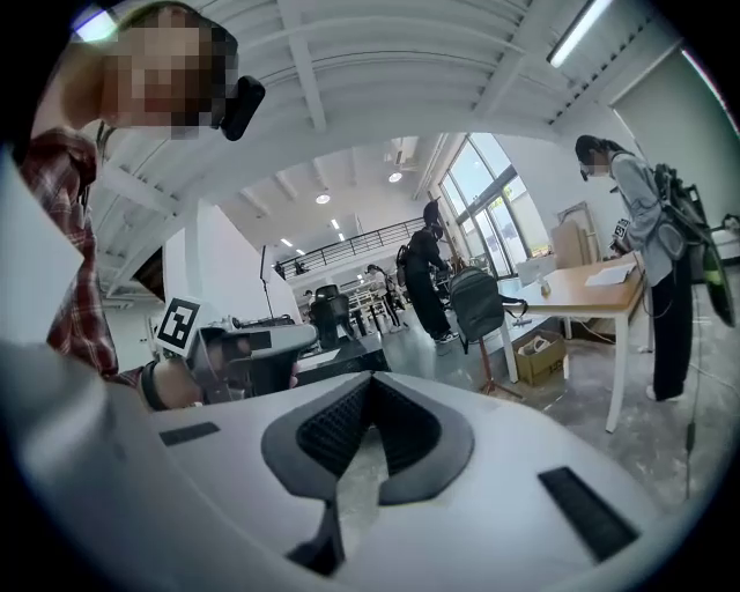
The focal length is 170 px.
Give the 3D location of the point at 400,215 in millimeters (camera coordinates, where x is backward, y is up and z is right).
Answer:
(-6979, 3181, 1122)

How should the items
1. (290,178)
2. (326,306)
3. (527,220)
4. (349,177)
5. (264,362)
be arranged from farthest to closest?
(349,177) > (290,178) > (527,220) > (326,306) > (264,362)

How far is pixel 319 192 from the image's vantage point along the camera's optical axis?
5.704 m

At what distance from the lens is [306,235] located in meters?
6.733

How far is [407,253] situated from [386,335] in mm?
2005

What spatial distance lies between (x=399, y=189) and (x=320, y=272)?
4.628m

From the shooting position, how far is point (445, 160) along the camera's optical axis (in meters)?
4.976

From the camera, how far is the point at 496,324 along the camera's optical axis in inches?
40.30

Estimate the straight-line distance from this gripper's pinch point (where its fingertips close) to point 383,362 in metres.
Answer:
0.818

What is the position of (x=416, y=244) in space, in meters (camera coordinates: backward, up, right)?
(-2.086, 0.576, 0.529)

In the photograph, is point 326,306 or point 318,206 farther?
point 318,206

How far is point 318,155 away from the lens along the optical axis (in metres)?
1.466

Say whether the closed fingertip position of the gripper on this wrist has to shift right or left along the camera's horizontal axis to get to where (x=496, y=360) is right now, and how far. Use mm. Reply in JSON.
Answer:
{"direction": "right", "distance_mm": 1141}

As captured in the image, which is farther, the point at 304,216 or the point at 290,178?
the point at 304,216

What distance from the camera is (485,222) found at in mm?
4811

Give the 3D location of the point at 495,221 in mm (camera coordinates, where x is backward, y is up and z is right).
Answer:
(-4437, 2097, 3646)

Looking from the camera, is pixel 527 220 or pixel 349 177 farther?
pixel 349 177

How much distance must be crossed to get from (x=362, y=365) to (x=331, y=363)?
16.4 centimetres

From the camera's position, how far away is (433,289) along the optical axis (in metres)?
2.128

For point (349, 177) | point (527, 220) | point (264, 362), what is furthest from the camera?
point (349, 177)

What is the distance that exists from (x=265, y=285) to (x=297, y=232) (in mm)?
5483

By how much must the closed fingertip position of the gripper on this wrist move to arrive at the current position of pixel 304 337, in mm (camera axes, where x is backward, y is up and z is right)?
(-89, -1, -75)

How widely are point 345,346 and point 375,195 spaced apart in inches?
262.26

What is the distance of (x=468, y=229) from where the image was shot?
556.1 cm

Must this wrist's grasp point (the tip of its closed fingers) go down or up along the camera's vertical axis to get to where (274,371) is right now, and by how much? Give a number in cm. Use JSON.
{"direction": "down", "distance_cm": 4.6}

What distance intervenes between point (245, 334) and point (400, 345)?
105.39 inches

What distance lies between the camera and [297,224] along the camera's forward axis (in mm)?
6308
